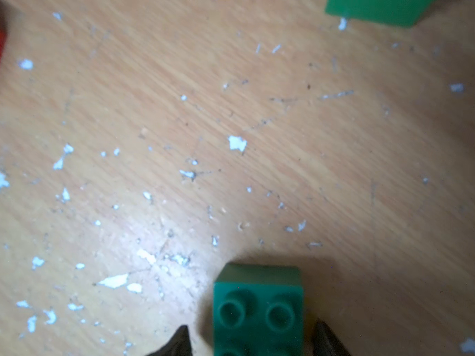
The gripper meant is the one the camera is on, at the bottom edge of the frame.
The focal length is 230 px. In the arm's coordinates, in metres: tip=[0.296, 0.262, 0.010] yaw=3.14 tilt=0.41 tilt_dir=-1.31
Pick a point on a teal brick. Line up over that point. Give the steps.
Teal brick: pixel (258, 340)
Where the gripper would land: (247, 336)
Gap right in the image ≈ 0.006 m
Gap up in the image ≈ 0.008 m
Image right, in the arm's axes = (cos(yaw), sin(yaw)) = (cos(3.14), sin(3.14)) = (-1.000, 0.002)
Image up, in the arm's axes = (-sin(yaw), cos(yaw)) = (-0.002, -1.000)
Move = gap right × image right + gap up × image up = 0.006 × (-1.000, 0.002) + 0.008 × (-0.002, -1.000) = (-0.006, -0.008) m
New position = tip + move = (0.296, 0.262) + (-0.006, -0.008) = (0.290, 0.254) m
Distance to move = √((-0.006)² + (-0.008)²) = 0.010 m
Lined up to begin with (within 0.02 m)? 0.010 < 0.02, so yes
